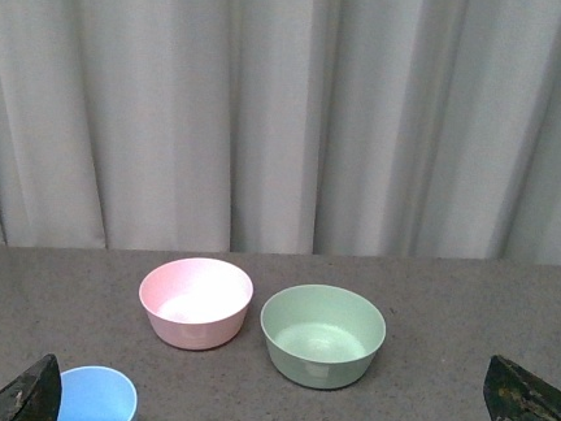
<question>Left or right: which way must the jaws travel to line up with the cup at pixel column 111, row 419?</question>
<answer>left</answer>
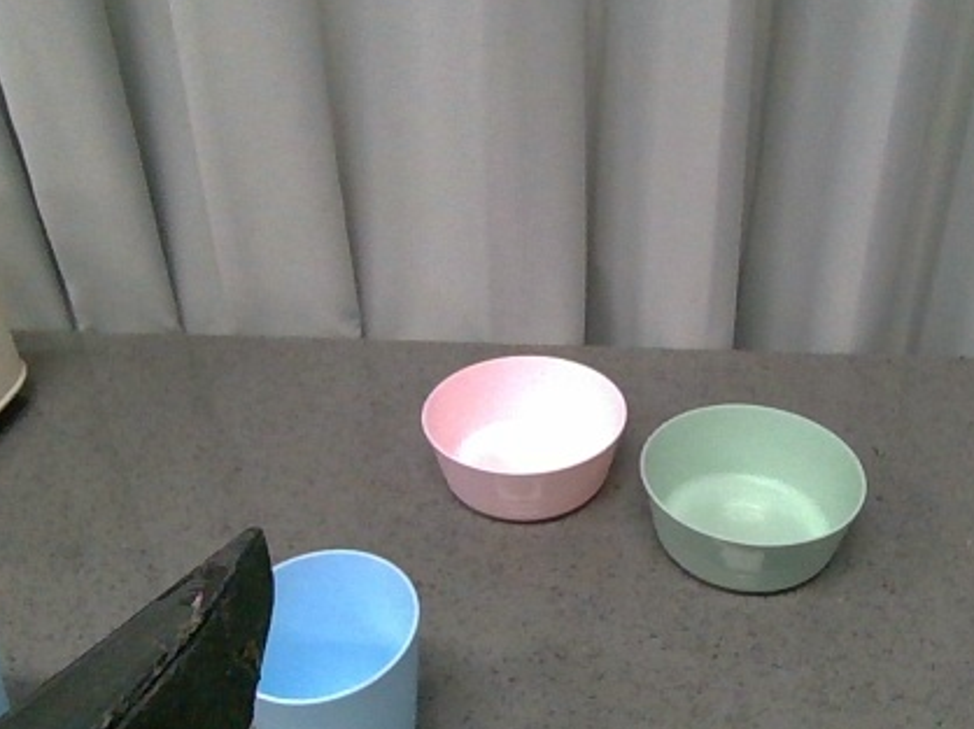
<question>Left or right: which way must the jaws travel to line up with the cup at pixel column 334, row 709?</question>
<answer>left</answer>
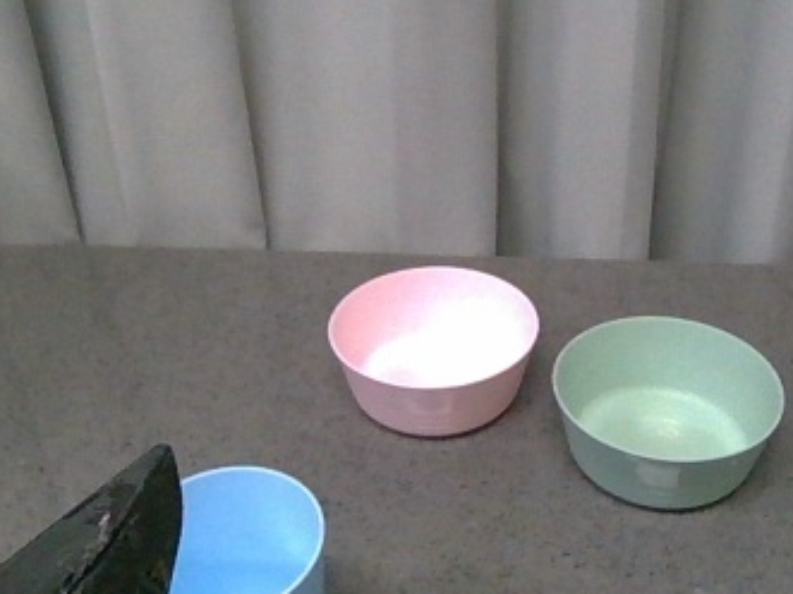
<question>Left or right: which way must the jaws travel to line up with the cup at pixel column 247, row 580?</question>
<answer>left</answer>
